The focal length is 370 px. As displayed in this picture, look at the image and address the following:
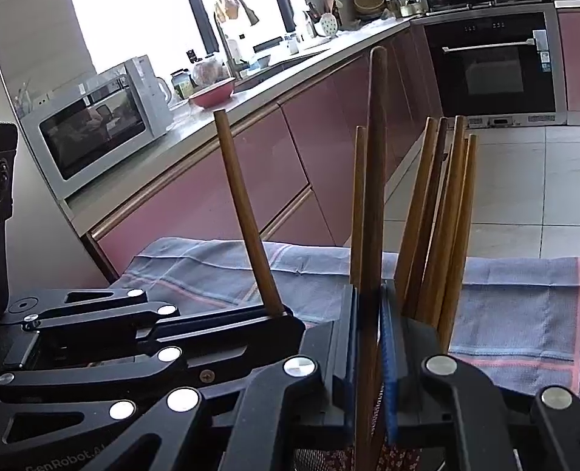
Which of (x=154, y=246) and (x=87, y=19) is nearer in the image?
(x=154, y=246)

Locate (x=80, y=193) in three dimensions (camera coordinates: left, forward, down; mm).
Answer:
(563, 876, -95)

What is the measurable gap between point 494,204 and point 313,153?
869 millimetres

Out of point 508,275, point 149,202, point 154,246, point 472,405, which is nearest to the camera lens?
point 472,405

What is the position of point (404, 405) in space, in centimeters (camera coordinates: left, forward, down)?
(-2.3, 7.1, 3.7)

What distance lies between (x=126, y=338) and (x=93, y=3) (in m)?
1.629

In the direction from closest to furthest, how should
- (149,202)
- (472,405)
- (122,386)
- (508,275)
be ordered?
(472,405) → (122,386) → (508,275) → (149,202)

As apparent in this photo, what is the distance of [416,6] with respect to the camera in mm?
2067

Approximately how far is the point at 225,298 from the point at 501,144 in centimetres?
200.5

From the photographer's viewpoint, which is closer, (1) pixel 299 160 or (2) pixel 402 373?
(2) pixel 402 373

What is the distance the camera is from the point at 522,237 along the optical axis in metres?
1.263

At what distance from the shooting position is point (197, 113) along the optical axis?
1179 millimetres

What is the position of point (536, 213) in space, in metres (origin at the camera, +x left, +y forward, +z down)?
(-1.028, 1.322, -0.079)

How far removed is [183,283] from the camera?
48.3 cm

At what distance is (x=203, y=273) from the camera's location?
19.31 inches

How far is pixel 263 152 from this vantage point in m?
1.127

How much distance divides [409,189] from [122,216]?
148.5cm

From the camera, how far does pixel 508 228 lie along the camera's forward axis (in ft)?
4.382

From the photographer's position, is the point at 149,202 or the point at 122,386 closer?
the point at 122,386

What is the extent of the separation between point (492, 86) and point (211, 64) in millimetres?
1638

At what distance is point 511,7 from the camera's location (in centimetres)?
151.1

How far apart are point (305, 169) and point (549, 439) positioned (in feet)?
4.188

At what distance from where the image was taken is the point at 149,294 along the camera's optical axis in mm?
484
